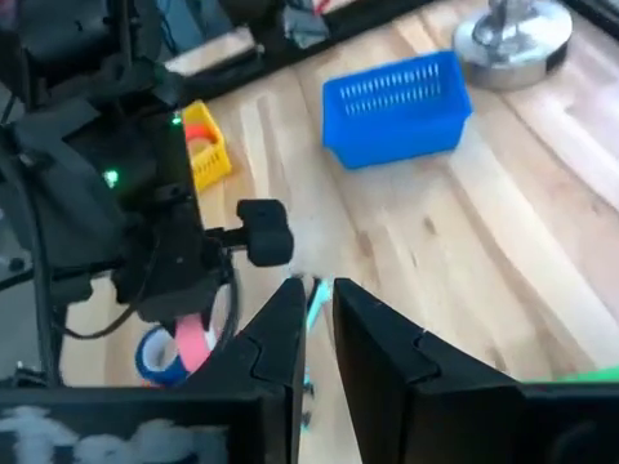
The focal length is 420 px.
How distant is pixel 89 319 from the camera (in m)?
0.498

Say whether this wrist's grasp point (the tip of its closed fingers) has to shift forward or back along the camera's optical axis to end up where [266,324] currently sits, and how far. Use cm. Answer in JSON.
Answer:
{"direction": "back", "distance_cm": 3.2}

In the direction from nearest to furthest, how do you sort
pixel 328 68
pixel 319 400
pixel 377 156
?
pixel 319 400 → pixel 377 156 → pixel 328 68

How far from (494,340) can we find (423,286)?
0.075 m

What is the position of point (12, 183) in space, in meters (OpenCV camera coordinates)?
(-0.141, -0.023, 0.190)

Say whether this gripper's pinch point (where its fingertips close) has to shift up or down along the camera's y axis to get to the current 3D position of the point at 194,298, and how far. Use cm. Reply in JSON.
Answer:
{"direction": "down", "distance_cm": 2.4}

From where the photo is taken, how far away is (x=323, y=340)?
1.294ft

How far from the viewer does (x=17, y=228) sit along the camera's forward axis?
0.659 ft

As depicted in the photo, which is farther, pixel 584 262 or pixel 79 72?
pixel 584 262

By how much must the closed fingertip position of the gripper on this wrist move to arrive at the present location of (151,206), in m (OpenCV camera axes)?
(-0.105, -0.034, 0.152)

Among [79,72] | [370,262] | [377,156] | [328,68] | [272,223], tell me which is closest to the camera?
[79,72]

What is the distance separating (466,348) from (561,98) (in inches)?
11.96

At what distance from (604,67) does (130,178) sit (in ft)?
1.682

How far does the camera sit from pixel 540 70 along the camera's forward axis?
477mm

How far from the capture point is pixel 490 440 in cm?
4.1

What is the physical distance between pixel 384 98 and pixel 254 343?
19.79 inches

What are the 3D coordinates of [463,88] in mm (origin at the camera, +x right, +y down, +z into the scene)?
(158, -148, 437)

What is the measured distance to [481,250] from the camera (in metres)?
0.399

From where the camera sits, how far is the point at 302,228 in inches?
18.78

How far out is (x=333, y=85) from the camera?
51.5cm

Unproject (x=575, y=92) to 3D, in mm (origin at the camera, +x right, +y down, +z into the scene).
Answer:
(288, -152, 465)

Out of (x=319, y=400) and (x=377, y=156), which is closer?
(x=319, y=400)

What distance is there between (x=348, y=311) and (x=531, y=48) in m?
0.502

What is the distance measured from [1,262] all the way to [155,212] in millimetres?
2141

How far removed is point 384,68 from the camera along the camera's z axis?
49.9cm

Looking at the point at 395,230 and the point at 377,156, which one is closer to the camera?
the point at 395,230

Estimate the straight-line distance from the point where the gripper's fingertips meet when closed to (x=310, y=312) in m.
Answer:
0.298
